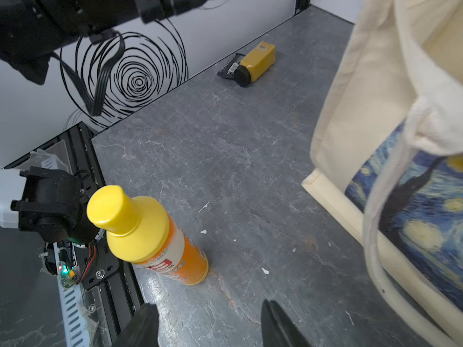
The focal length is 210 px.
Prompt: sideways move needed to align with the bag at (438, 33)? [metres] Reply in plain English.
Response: Just about 0.191 metres right.

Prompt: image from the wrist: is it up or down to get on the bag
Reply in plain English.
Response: Nudge it up.

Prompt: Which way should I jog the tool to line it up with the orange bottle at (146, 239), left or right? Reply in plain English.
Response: Confirmed: left.

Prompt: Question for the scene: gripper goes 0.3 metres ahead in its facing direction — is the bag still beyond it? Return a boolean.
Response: false

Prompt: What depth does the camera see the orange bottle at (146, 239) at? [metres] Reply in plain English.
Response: I'd estimate 0.167 metres.

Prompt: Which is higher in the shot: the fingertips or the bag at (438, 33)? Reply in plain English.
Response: In the shot, the bag at (438, 33) appears higher than the fingertips.

